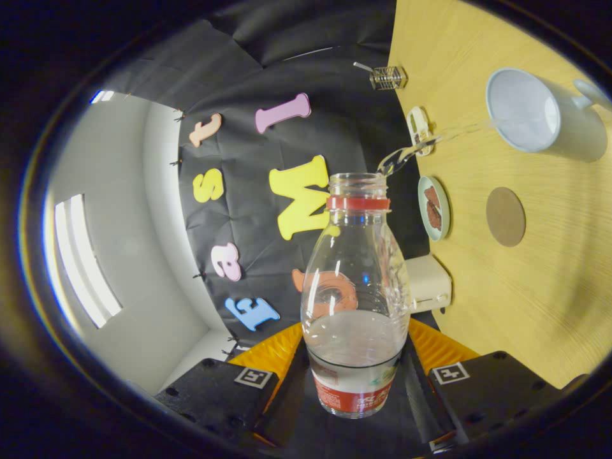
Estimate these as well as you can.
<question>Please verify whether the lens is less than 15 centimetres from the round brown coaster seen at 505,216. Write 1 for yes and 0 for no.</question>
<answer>0</answer>
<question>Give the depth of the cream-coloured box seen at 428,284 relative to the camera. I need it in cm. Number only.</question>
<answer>44.4</answer>
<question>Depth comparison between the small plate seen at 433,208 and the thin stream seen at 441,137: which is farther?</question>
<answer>small plate</answer>
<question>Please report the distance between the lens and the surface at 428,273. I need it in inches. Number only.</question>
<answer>18.6</answer>
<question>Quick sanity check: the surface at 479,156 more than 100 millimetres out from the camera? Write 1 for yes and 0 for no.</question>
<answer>1</answer>
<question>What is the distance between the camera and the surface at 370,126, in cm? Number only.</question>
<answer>70.2</answer>
